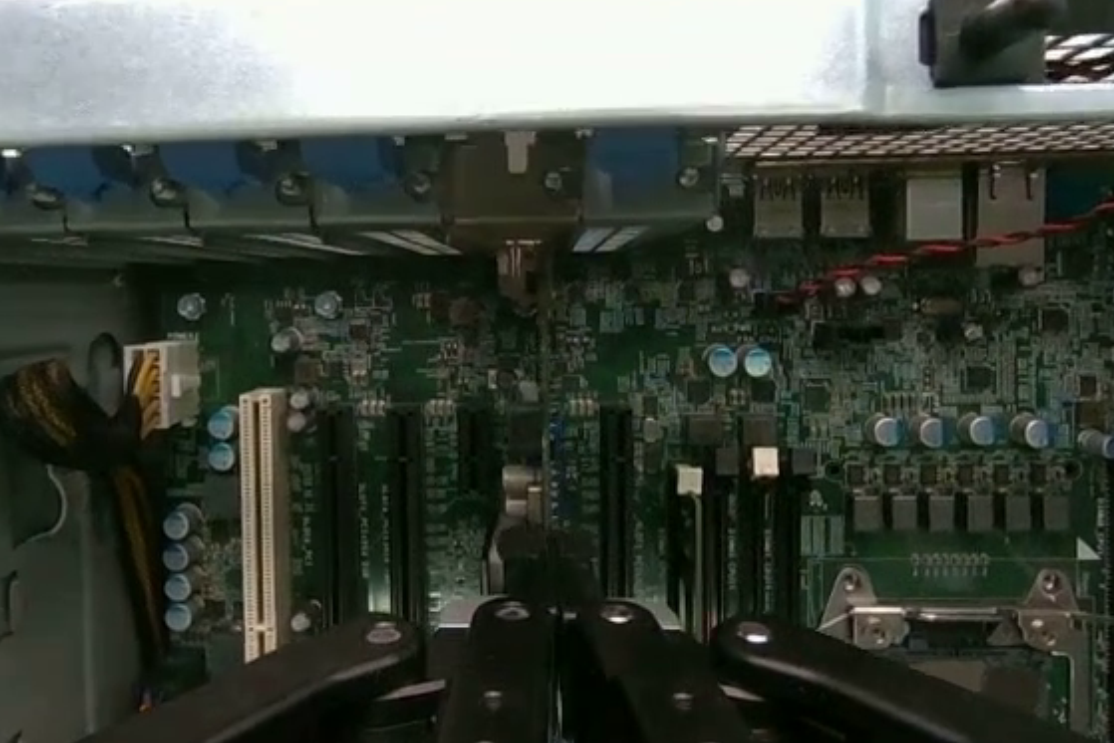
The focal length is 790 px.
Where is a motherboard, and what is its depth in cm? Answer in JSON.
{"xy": [865, 453], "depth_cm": 22.5}
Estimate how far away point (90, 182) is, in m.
0.115
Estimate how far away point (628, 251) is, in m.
0.229
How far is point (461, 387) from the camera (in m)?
0.232
